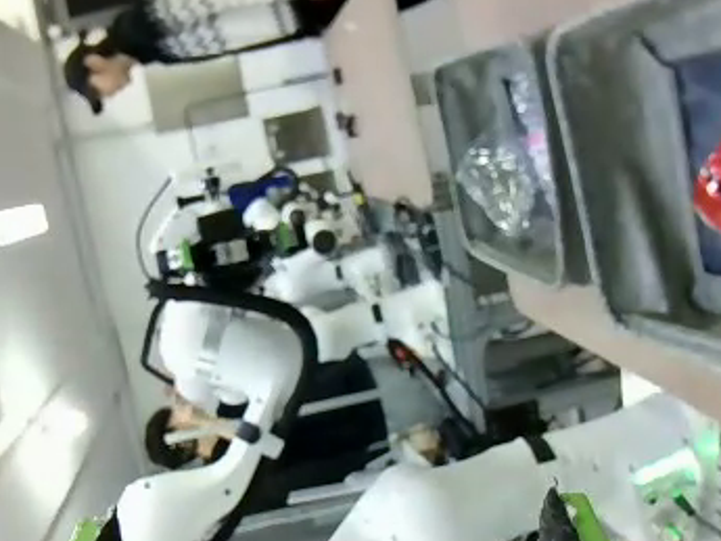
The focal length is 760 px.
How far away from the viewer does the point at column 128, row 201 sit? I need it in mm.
The distance from the camera to the point at column 128, row 201 is 5831 millimetres.

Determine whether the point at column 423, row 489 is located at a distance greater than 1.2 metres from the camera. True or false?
False.

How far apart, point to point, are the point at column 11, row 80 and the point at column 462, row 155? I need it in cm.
The distance separating the point at column 11, row 80 and the point at column 462, row 155 is roughly 465.8 centimetres.

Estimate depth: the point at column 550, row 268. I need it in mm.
The range from the camera to the point at column 550, row 268 is 712 millimetres.

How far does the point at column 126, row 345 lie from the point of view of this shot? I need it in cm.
The distance from the camera to the point at column 126, row 345 is 588.4 centimetres.

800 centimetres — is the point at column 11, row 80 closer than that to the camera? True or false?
True.

